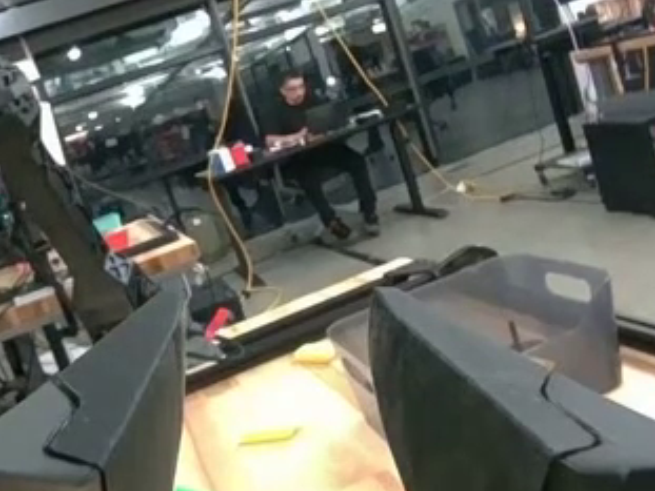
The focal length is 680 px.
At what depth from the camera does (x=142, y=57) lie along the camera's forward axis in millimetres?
4366

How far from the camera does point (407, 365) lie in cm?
9.3

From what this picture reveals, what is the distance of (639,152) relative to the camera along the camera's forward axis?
129.60 inches

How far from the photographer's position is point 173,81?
174.70 inches

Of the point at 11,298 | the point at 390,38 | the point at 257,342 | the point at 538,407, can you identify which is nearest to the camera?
the point at 538,407

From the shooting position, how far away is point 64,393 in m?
0.069

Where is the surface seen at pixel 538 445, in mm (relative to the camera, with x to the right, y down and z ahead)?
(18, 18, 65)

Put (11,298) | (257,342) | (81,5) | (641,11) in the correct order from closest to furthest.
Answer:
(257,342), (11,298), (641,11), (81,5)

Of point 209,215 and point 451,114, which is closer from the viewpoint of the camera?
point 209,215

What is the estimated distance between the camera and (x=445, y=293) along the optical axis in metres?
0.645

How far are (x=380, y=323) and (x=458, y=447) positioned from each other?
2.6cm

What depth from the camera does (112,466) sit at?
0.060 metres

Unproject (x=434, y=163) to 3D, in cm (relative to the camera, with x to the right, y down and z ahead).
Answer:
(74.4, -59.1, 501.5)

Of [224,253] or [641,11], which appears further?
[224,253]

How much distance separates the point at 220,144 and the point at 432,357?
4.535 metres

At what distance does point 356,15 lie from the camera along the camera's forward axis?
476.8 centimetres

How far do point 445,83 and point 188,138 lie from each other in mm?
1876

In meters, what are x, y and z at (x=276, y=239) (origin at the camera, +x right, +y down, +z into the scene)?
(-0.361, -0.047, 4.730)

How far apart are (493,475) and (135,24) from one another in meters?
4.687

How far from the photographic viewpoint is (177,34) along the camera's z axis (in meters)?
4.423

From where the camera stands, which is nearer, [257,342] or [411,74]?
[257,342]

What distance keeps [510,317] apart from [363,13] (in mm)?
4462

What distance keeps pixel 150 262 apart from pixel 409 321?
170.2cm
